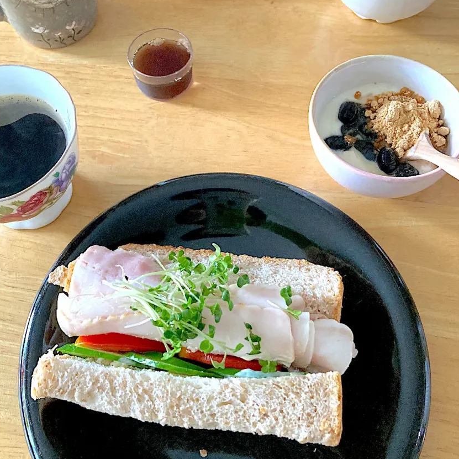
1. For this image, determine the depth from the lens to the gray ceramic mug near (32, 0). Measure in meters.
0.501 meters
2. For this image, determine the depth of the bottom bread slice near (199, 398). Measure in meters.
0.414 meters
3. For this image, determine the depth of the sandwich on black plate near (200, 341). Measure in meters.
0.422 meters
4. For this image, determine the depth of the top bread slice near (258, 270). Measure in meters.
0.446 meters
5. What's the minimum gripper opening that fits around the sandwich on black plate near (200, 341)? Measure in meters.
0.101 meters
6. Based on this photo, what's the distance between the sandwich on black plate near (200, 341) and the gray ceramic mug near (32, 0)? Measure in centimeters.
24.8 centimeters
